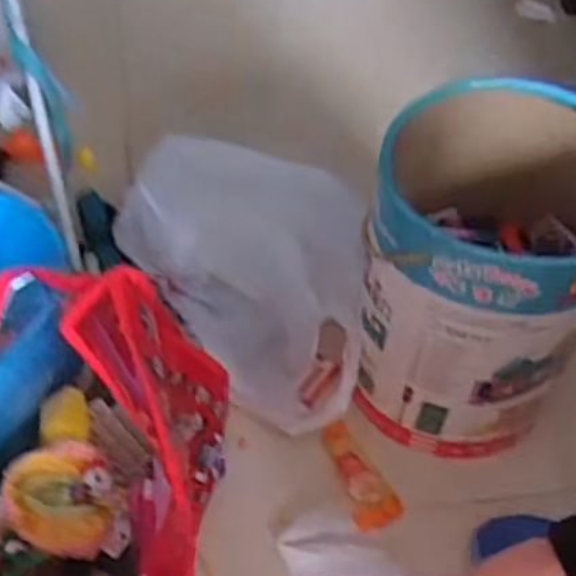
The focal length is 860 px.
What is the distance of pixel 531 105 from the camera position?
2.588 feet

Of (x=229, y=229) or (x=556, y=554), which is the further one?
(x=229, y=229)

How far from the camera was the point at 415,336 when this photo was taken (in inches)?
30.33

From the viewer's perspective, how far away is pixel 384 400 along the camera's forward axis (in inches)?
33.82

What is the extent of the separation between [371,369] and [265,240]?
0.545 ft

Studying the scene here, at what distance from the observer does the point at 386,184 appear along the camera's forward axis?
2.379ft

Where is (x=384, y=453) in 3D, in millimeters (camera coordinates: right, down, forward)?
(97, 168, 868)

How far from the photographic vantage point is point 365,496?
2.713 ft

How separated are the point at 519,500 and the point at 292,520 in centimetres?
22.8

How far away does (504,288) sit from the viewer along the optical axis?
0.679m

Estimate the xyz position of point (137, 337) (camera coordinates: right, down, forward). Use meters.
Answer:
(-0.111, 0.037, 0.627)

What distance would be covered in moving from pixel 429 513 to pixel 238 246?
0.324m

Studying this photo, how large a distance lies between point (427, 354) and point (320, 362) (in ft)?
0.648

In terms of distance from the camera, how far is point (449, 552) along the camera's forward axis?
809 mm

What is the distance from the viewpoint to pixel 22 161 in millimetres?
1137

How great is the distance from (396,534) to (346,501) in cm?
5.7

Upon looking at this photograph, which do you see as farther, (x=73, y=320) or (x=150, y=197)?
(x=150, y=197)

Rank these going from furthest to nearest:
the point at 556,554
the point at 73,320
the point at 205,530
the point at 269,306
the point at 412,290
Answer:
the point at 269,306, the point at 205,530, the point at 412,290, the point at 73,320, the point at 556,554

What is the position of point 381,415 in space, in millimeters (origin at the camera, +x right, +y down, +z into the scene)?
(95, 131, 880)

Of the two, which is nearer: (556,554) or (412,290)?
(556,554)

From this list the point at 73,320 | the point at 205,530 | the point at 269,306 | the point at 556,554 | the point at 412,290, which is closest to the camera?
the point at 556,554

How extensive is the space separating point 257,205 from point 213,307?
0.128 m

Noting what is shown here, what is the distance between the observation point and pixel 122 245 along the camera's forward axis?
3.064 ft
